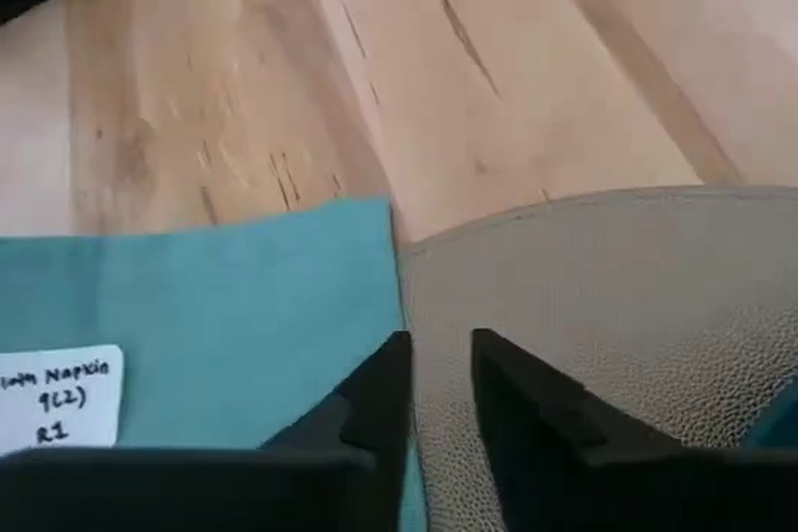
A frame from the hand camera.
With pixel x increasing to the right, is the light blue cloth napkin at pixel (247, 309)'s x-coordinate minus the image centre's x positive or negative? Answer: Negative
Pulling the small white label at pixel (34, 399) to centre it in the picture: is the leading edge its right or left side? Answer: Right
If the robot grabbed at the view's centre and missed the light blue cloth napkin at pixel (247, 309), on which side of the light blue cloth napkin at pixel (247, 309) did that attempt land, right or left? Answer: Right
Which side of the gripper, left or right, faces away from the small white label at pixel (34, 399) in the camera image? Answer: Right
